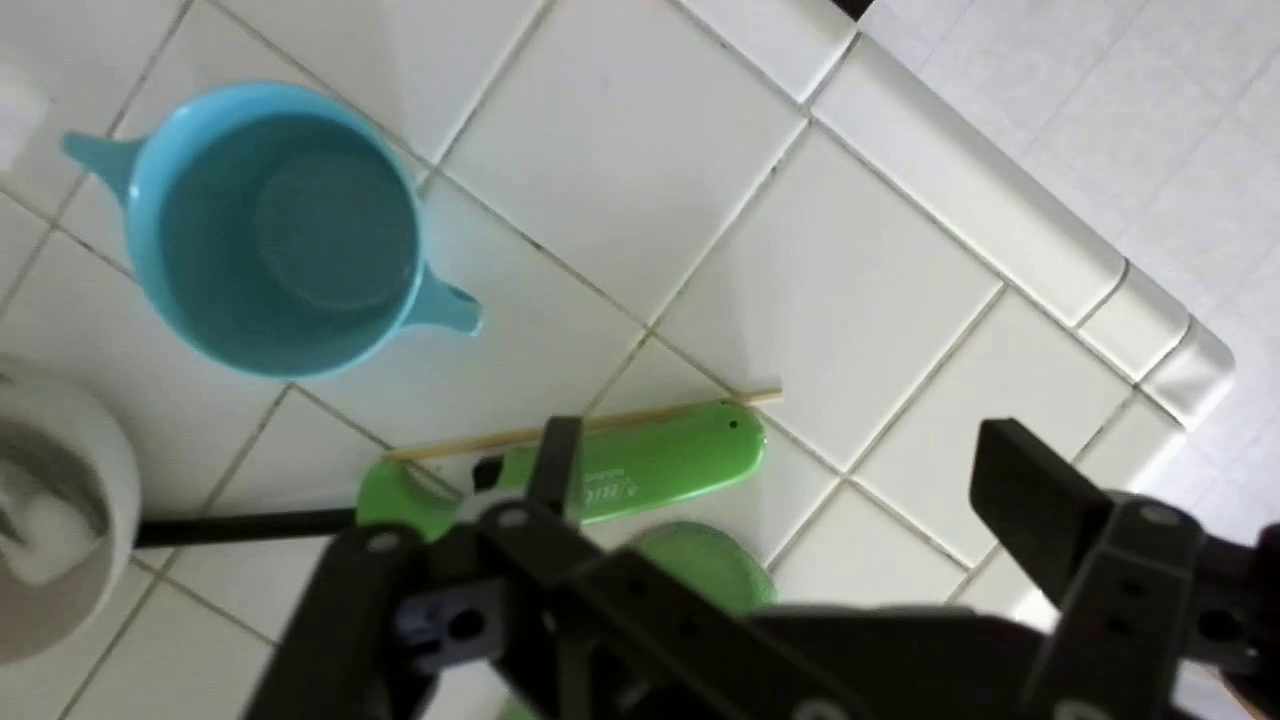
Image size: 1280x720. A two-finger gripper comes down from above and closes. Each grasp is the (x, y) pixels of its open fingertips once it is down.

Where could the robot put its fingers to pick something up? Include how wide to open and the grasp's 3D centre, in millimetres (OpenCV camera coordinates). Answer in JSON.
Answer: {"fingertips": [[663, 400], [684, 510]], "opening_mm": 52, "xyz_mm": [14, 41, 324]}

